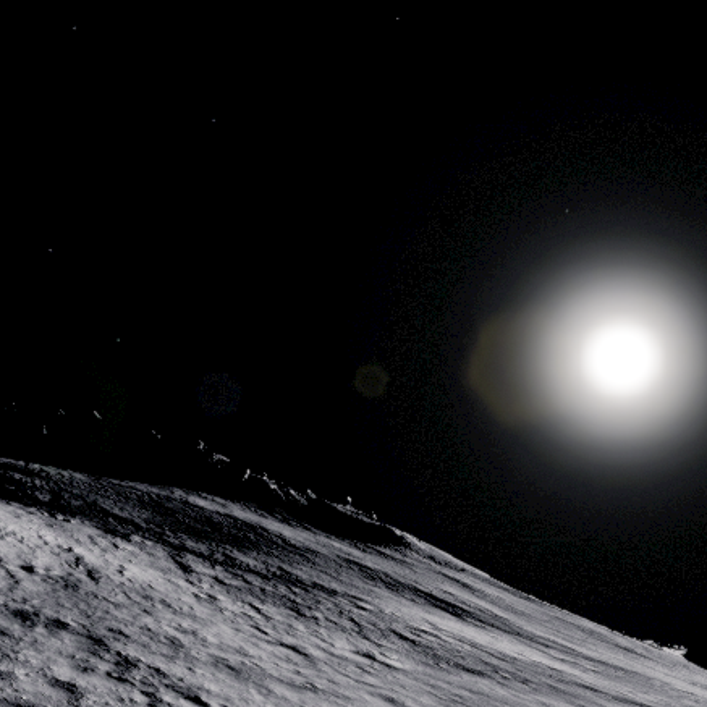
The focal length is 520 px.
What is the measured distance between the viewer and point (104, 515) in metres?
31.4

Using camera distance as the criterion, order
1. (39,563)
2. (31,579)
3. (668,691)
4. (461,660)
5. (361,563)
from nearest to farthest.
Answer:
(31,579) → (39,563) → (461,660) → (668,691) → (361,563)

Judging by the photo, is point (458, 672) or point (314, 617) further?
point (314, 617)

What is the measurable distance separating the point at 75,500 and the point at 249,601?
783 inches

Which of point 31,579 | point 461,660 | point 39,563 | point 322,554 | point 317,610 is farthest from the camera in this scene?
point 322,554

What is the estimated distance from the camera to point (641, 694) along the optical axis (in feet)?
85.3

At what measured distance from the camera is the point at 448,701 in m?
12.6

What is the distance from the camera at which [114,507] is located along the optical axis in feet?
114

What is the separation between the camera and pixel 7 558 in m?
14.9

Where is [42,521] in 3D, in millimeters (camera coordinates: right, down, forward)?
(-15275, 8394, 23452)

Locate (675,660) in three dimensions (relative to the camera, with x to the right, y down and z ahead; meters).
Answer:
(42.40, 41.58, 70.59)

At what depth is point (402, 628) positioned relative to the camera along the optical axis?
22988 millimetres

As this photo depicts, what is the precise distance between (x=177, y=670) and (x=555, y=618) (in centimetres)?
6413

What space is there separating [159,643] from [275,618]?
8076 millimetres

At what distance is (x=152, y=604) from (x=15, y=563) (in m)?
4.53

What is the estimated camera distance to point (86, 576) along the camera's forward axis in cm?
1569

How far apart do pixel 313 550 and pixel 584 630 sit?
38793mm

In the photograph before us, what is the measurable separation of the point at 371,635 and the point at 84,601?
36.9 ft

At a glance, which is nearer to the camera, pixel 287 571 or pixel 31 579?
pixel 31 579

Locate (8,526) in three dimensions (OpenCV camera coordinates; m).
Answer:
(-14.09, 7.18, 19.36)

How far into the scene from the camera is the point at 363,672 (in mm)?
13248

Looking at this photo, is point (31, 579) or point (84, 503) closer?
point (31, 579)

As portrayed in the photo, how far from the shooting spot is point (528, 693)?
17.1m
